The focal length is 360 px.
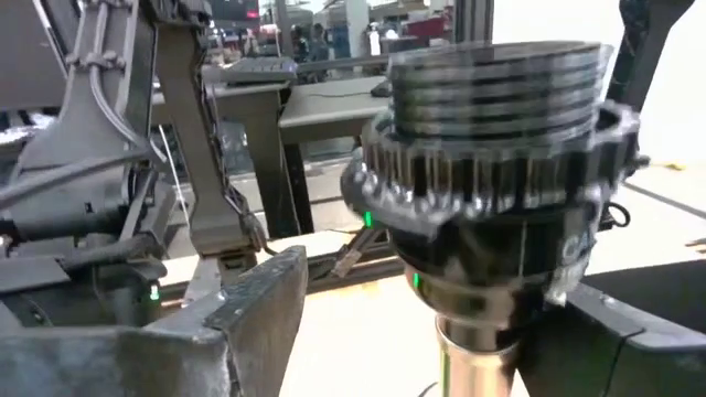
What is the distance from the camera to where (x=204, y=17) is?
0.36 metres

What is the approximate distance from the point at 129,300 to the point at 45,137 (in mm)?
127

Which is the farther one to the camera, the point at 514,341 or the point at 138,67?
the point at 138,67

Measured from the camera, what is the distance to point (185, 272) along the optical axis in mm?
596

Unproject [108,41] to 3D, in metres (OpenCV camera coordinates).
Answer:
(-0.183, -0.118, 0.260)

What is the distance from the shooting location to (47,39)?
211.8cm

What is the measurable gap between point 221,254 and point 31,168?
293 mm

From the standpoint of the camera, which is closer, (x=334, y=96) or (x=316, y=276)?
(x=316, y=276)

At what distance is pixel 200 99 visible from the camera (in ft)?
1.27

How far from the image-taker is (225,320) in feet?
0.20

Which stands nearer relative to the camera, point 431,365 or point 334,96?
point 431,365

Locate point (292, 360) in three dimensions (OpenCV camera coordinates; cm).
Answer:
(-7.8, 19.5, 43.8)

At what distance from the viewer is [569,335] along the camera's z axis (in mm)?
67

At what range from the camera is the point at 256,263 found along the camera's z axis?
51.8 cm

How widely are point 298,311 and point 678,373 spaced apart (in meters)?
0.08

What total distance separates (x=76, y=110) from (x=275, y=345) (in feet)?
0.82

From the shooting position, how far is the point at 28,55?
2.13m
